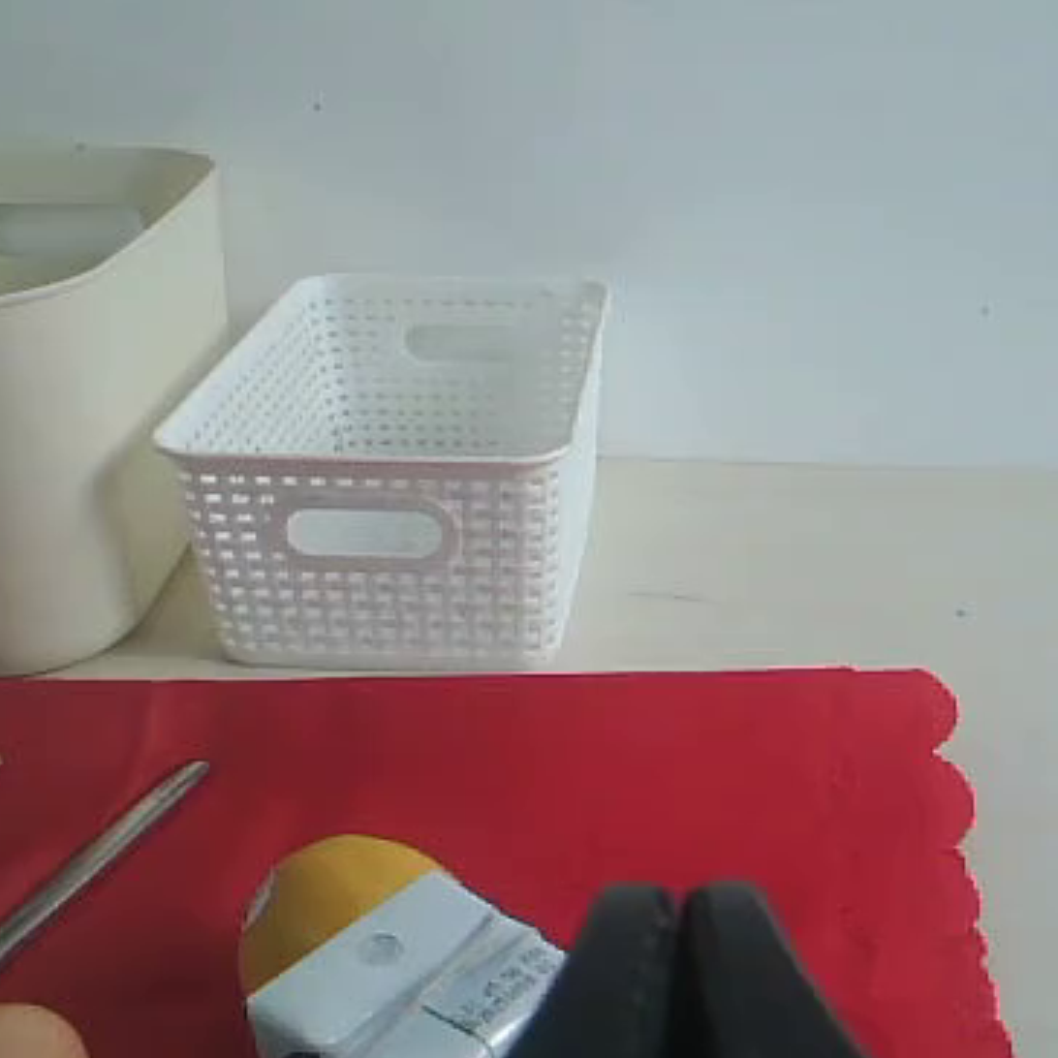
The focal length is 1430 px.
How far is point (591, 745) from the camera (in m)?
0.473
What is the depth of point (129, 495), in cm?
52.6
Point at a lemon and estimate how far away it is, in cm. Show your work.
Location: (335, 879)
Edges: (238, 944), (393, 842)
Span in pixels = sqrt((393 - 238)**2 + (944 - 842)**2) = 186 px
Physical span ~ 4.3 cm
Distance from the camera = focal length * physical span / span in pixels = 1430 * 4.3 / 186 = 33.1 cm
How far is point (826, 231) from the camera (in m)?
0.645
